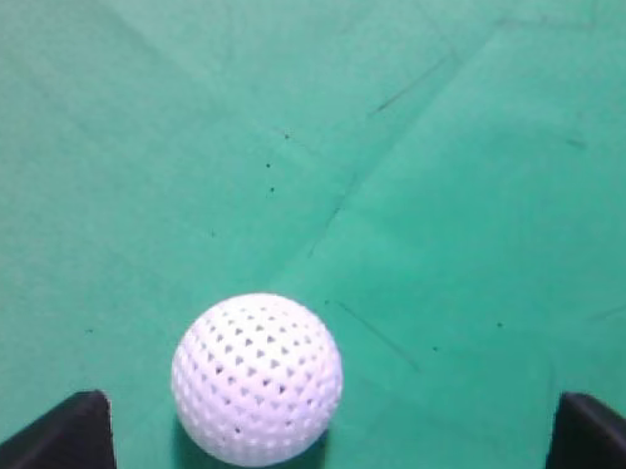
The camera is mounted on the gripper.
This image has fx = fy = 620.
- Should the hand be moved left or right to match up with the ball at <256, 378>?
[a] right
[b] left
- b
